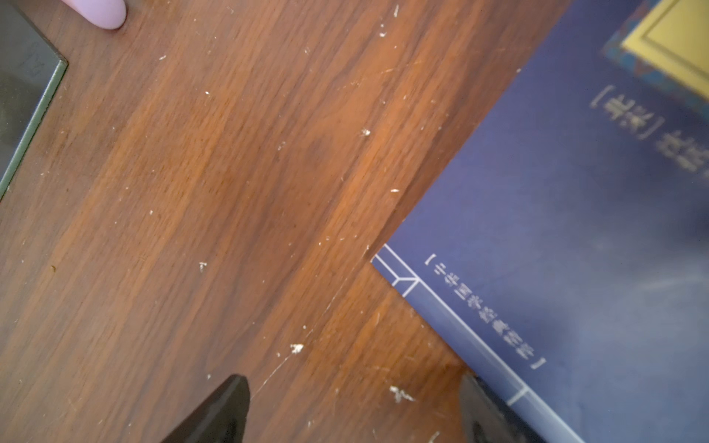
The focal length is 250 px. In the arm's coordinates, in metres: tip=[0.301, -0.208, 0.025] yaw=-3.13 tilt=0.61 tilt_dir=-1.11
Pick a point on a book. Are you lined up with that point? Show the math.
Book: pixel (547, 254)
Going straight down, the gripper lands at: (362, 358)
Error right in the image: about 0.067 m
Error up in the image: about 0.041 m
Image right, in the arm's axes = (cos(yaw), sin(yaw)) = (cos(-3.13), sin(-3.13)) = (-1.000, -0.012)
Image up, in the arm's axes = (-sin(yaw), cos(yaw)) = (0.012, -1.000)
Move = error right * image right + error up * image up = 0.067 * (-1.000, -0.012) + 0.041 * (0.012, -1.000) = (-0.067, -0.042) m
New position = tip + move = (0.301, -0.208) + (-0.067, -0.042) = (0.234, -0.250) m
Distance to move = sqrt((-0.067)^2 + (-0.042)^2) = 0.079 m
Lined up (within 0.02 m)? 0.079 >= 0.02, so no
